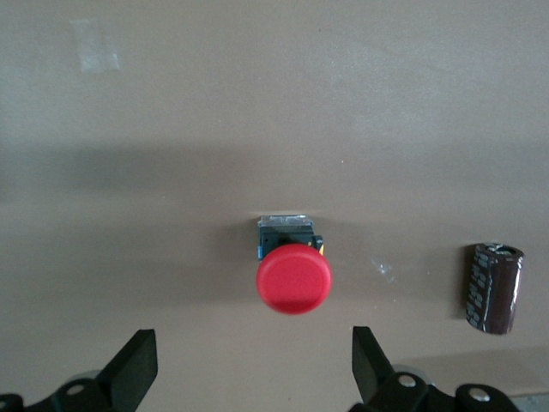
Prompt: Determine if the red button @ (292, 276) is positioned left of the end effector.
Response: no

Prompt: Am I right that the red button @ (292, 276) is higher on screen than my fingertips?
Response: yes

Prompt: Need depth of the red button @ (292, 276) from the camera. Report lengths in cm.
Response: about 16.8 centimeters

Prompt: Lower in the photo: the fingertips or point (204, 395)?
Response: point (204, 395)

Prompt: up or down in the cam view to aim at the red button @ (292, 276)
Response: up

